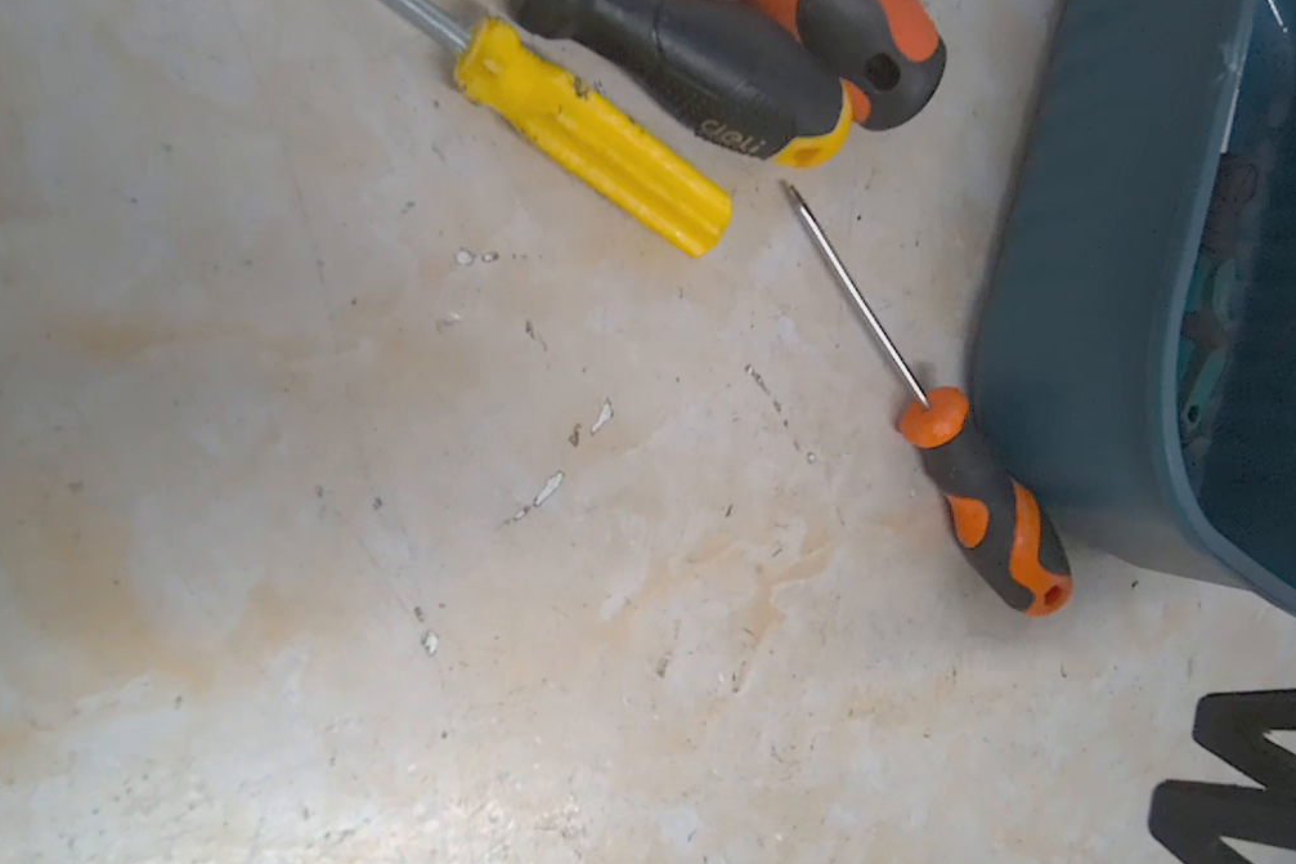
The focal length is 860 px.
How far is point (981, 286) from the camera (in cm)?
27.5
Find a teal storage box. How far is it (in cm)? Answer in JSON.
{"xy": [1205, 349], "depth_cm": 31.8}
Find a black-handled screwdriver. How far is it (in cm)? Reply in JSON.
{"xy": [716, 59], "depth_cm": 19.0}
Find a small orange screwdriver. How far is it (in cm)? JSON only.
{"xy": [1008, 537], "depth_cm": 25.5}
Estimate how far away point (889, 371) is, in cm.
25.7
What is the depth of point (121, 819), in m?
0.162
